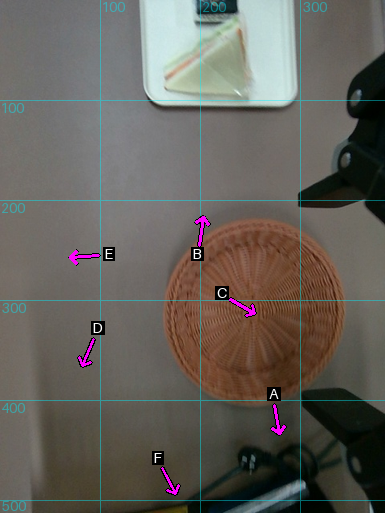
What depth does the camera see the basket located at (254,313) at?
530 mm.
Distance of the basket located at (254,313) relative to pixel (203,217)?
184 mm.
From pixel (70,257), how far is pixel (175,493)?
443 mm.
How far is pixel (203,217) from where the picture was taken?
535 mm.
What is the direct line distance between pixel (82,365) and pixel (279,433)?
365 mm.
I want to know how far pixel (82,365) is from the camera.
515 mm.
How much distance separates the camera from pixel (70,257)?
512 mm.
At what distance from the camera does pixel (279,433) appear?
550 mm.
